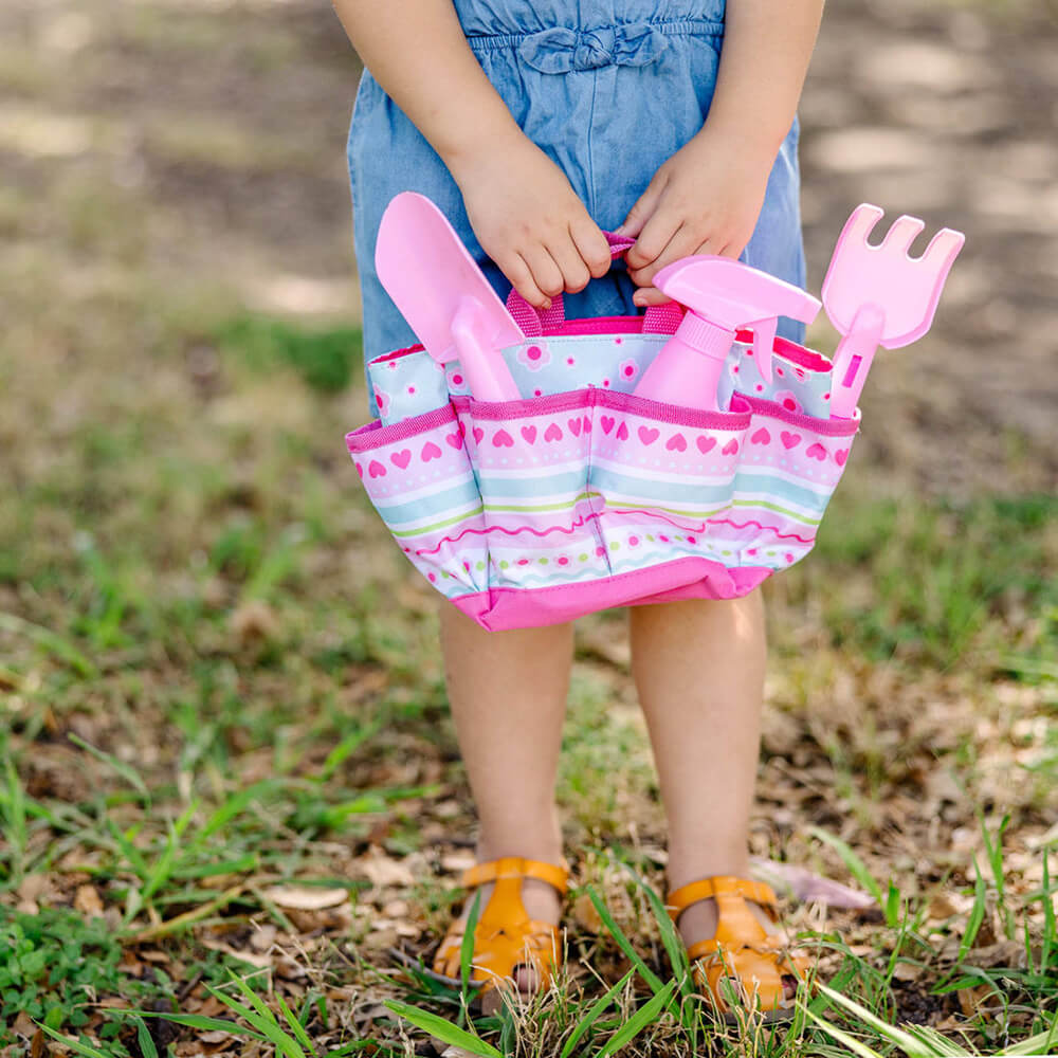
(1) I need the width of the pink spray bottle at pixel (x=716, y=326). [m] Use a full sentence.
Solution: The estimated width of the pink spray bottle at pixel (x=716, y=326) is 0.078 m.
